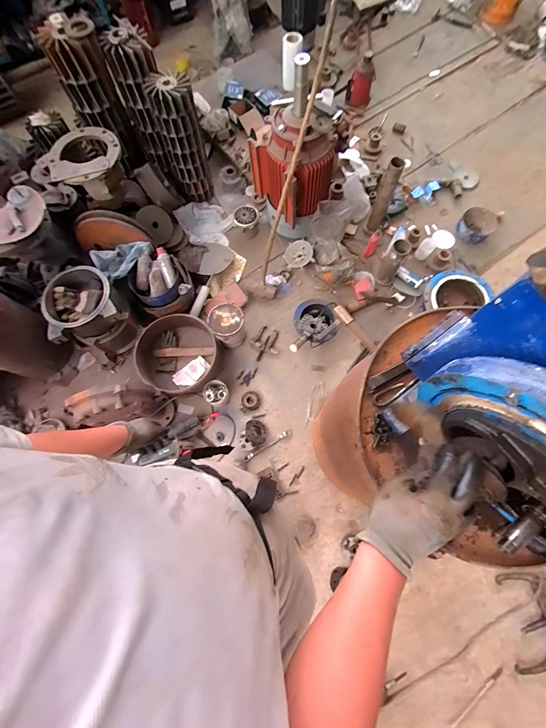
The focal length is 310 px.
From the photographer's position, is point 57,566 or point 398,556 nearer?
point 57,566

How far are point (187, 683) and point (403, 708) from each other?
1.793 m

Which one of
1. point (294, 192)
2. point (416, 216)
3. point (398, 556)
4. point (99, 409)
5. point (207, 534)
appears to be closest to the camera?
point (207, 534)

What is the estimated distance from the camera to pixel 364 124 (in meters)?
2.097

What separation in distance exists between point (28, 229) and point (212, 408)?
3.862 feet

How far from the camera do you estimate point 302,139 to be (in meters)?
1.335

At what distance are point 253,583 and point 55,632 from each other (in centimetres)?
19.8

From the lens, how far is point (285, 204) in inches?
59.03

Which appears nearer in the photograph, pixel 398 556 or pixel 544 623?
pixel 398 556

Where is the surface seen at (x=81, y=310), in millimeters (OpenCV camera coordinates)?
(-971, -269, 1558)

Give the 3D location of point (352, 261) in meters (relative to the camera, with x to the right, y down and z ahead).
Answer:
(0.467, -0.601, 1.804)

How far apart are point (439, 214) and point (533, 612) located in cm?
213.1

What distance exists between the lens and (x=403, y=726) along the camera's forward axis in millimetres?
1292

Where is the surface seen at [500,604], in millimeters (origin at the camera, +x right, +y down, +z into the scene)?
(1036, 1097, 1401)

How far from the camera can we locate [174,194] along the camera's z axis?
6.027 ft

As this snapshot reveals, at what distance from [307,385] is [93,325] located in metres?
1.110

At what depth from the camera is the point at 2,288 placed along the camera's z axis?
1.654m

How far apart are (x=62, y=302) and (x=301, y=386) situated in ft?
4.262

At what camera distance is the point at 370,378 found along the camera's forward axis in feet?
2.383

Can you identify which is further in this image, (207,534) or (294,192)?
(294,192)

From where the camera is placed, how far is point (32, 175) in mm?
1643

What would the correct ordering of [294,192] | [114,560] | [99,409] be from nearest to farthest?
[114,560] → [99,409] → [294,192]

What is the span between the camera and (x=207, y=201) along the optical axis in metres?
2.017
